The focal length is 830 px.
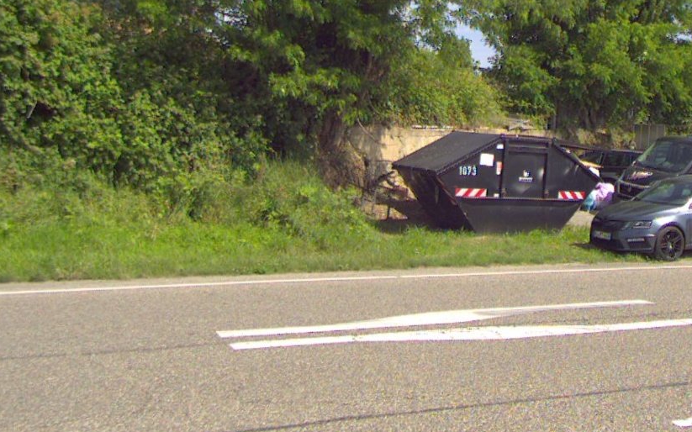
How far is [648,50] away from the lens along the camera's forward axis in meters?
29.8

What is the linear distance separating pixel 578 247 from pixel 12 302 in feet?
31.5

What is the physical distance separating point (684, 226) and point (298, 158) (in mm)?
7600

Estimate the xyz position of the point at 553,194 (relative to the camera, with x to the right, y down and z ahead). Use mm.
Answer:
(4377, -439, 17124)

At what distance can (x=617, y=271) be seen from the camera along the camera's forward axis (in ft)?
39.8

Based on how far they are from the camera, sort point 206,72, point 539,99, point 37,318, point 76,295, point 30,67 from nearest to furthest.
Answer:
point 37,318 < point 76,295 < point 30,67 < point 206,72 < point 539,99

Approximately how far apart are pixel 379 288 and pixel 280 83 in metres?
6.08

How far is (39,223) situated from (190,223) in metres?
2.31

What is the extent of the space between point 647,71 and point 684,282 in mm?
21288

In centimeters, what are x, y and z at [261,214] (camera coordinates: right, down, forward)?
(-148, -4, 1479)

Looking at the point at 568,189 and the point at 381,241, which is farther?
the point at 568,189

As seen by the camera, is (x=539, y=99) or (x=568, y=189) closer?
(x=568, y=189)

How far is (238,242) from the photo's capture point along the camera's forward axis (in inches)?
539

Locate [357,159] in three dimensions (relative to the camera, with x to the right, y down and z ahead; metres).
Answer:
(0.30, -1.29, 19.57)

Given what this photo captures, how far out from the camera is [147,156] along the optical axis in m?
15.0

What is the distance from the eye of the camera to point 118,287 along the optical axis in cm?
1016

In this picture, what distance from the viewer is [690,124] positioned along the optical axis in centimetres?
3050

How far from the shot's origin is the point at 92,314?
832 centimetres

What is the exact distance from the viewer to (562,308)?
892cm

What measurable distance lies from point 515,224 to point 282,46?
5.83 metres

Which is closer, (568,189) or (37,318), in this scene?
(37,318)

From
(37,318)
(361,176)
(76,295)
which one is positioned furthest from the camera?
(361,176)

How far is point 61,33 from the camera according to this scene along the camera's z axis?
14.6 metres
